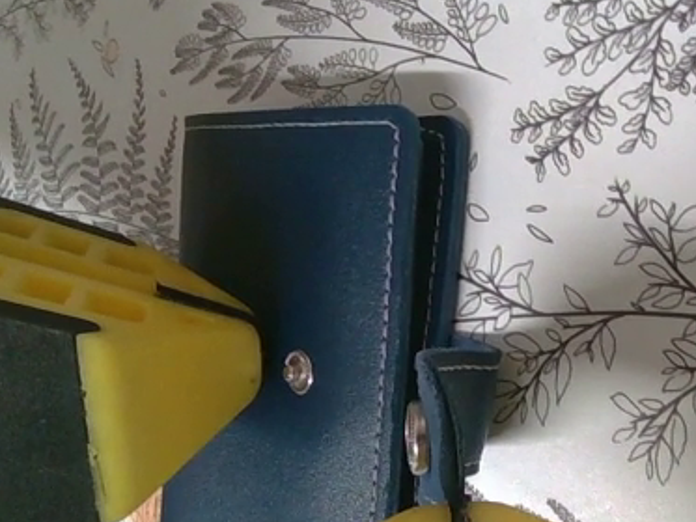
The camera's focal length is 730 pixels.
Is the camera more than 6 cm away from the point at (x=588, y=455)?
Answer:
Yes.
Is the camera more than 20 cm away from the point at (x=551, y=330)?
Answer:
No.
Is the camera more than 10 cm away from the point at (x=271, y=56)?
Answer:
Yes.
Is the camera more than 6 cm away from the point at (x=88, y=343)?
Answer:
Yes.
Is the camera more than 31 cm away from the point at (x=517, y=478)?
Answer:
No.
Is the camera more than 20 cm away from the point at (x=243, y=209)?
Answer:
No.
